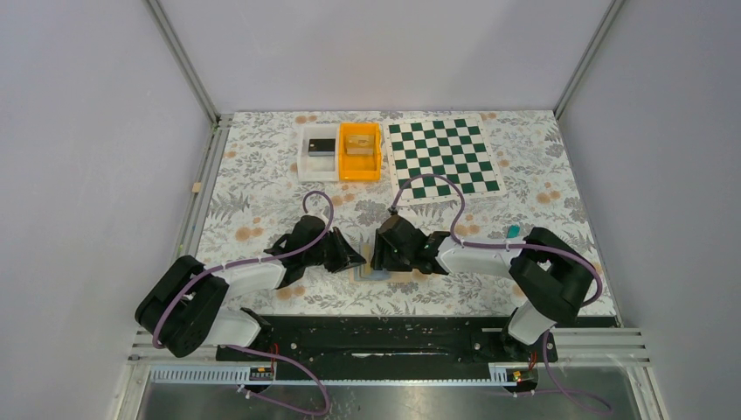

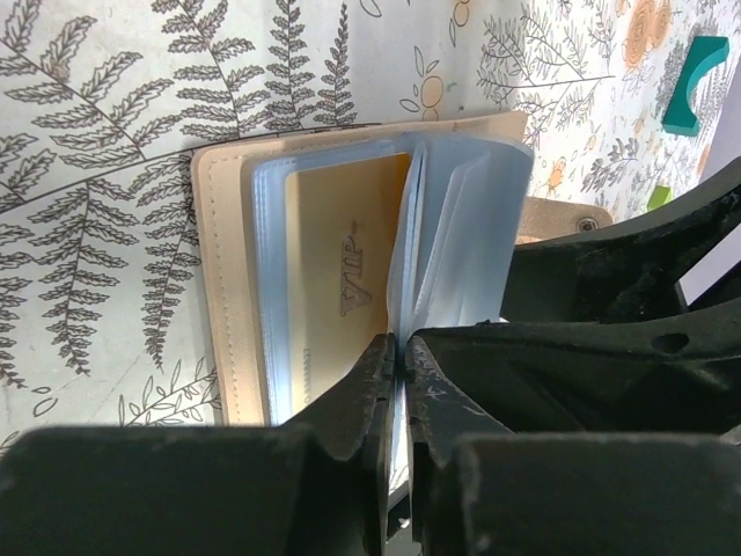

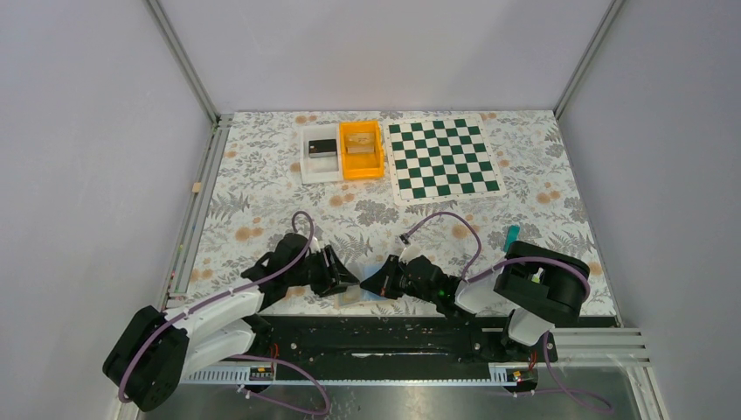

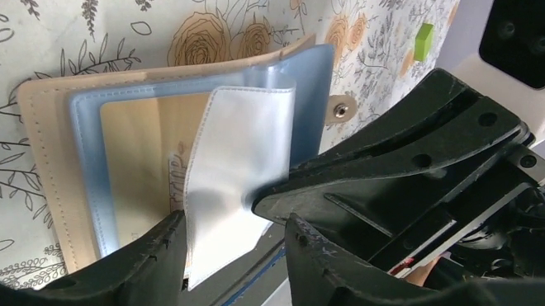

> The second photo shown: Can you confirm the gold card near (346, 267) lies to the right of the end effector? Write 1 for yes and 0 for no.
0
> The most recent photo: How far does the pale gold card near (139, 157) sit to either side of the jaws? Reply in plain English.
Around 3.7 centimetres to the left.
